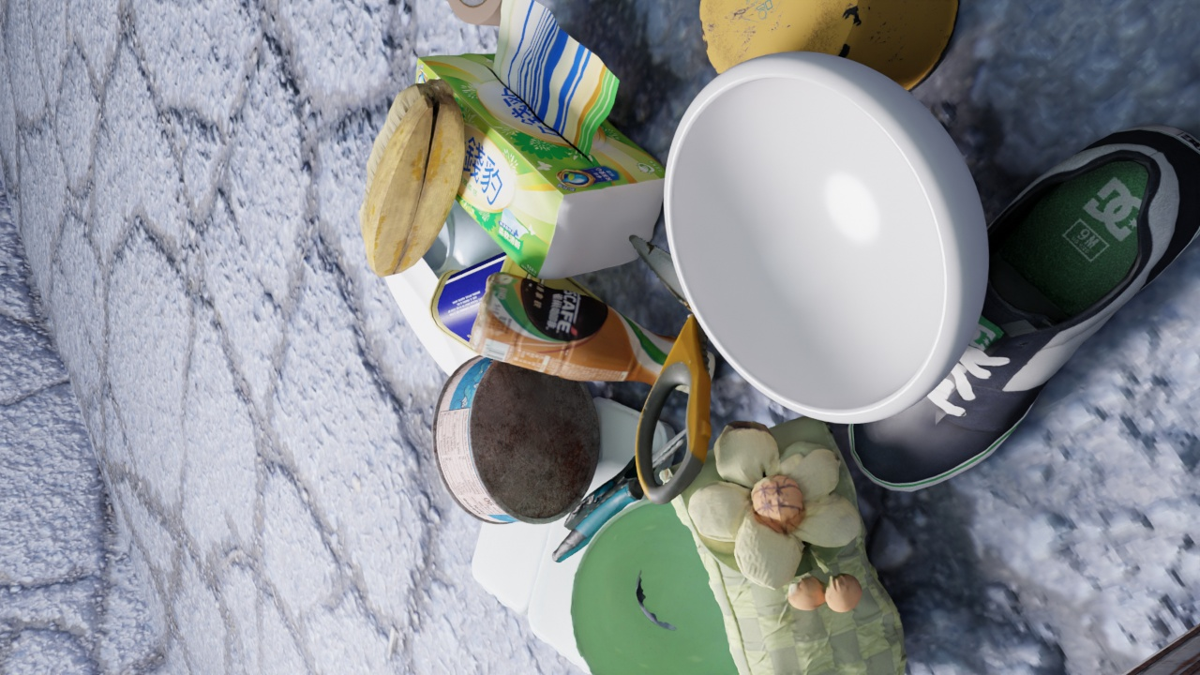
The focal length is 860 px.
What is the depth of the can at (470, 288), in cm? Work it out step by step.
Edge pixels: (439, 328), (570, 279)
Real span across the view ≈ 11.0 cm
Apparent span = √((570 - 439)² + (328 - 279)²) = 140 px
Depth = focal length × real span / apparent span = 860 × 11.0 / 140 = 67.6 cm
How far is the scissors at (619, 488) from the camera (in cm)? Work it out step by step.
Edge pixels: (552, 553), (685, 443)
Real span across the view ≈ 12.7 cm
Apparent span = √((685 - 552)² + (553 - 443)²) = 173 px
Depth = focal length × real span / apparent span = 860 × 12.7 / 173 = 63.1 cm
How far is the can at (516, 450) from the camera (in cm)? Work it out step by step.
Edge pixels: (433, 437), (600, 437)
Real span across the view ≈ 12.4 cm
Apparent span = 600 - 433 = 167 px
Depth = focal length × real span / apparent span = 860 × 12.4 / 167 = 63.9 cm
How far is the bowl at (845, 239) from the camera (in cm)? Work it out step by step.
Edge pixels: (824, 54), (824, 422)
Real span across the view ≈ 17.7 cm
Apparent span = 422 - 54 = 368 px
Depth = focal length × real span / apparent span = 860 × 17.7 / 368 = 41.4 cm
